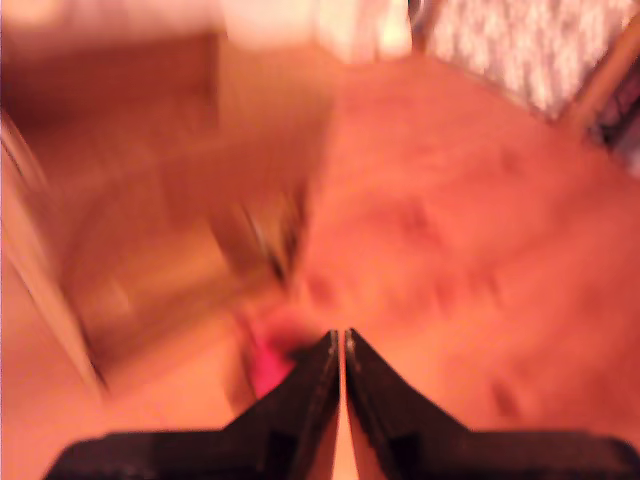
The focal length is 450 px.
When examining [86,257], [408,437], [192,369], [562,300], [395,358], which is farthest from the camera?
[562,300]

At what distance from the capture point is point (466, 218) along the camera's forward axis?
462mm

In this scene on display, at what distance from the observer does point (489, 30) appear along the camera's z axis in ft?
2.330

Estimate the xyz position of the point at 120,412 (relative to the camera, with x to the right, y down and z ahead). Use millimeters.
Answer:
(-121, 101, 271)

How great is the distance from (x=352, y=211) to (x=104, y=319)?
24.1 centimetres

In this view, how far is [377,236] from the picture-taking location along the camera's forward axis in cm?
42.1

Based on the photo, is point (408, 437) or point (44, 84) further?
point (44, 84)

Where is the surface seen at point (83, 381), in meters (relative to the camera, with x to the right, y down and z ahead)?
(-0.148, 0.085, 0.280)

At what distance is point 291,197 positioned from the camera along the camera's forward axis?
10.76 inches

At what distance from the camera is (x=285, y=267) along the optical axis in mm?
337

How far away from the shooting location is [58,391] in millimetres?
273

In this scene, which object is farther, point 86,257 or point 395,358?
point 395,358

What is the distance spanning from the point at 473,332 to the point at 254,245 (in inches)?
7.29

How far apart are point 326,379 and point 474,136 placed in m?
0.556

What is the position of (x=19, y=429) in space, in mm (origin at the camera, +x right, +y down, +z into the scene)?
(-171, 105, 254)

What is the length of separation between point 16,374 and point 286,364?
0.166 meters

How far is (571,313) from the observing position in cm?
39.1

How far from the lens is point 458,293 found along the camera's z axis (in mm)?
386

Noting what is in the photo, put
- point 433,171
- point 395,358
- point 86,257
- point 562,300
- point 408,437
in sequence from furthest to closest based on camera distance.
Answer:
point 433,171
point 562,300
point 395,358
point 86,257
point 408,437

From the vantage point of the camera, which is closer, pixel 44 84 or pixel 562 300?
pixel 44 84

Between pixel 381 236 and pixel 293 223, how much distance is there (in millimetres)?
138

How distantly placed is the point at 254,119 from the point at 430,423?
0.247 metres

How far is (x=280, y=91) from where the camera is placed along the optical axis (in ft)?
0.854
